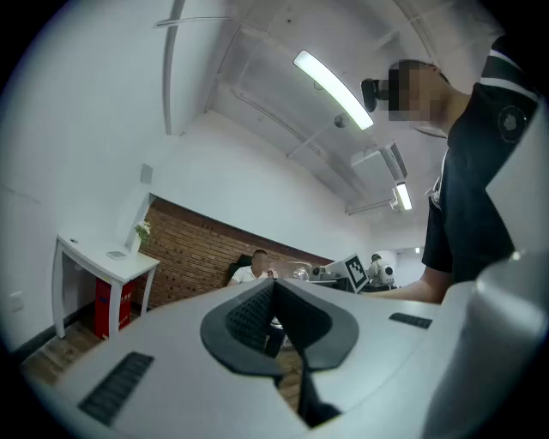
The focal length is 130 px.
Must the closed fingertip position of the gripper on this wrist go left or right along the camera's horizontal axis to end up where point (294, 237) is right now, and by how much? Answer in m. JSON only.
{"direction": "right", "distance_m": 0.336}

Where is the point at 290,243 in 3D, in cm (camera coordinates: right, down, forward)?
(26.3, 40.2, 207.3)

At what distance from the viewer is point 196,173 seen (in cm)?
143.3

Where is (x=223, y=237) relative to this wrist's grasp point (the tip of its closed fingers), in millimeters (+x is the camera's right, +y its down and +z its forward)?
(-682, 195, 1536)

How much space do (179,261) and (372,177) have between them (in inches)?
124.16

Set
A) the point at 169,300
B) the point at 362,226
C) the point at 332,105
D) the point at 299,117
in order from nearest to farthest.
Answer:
the point at 169,300 < the point at 332,105 < the point at 299,117 < the point at 362,226

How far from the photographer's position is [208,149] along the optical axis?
60.98 inches

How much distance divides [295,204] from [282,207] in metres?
0.30

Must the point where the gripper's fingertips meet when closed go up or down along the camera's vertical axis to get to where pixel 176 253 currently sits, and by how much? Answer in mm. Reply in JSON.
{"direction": "down", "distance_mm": 351}

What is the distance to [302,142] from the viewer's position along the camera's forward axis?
198.9 centimetres

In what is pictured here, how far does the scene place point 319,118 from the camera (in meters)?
1.61

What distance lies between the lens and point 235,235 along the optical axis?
1741 mm

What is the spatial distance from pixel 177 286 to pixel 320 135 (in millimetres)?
3065

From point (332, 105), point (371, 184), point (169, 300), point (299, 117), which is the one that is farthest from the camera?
point (371, 184)

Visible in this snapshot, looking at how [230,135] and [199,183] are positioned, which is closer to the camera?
[199,183]

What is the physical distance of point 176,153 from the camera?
130.5 centimetres

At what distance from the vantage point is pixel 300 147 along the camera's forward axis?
6.389 ft

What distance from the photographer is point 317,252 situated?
7.904ft

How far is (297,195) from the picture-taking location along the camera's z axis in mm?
2315

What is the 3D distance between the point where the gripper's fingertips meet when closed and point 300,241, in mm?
2173

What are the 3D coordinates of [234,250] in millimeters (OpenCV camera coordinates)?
(-540, 431, 1699)

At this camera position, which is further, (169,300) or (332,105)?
(332,105)

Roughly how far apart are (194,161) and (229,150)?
0.54 meters

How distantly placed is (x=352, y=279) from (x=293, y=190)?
220.3 cm

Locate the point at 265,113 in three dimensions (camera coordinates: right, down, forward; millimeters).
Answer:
(-129, -1573, 1606)

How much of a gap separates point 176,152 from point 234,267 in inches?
65.29

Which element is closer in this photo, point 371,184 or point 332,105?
point 332,105
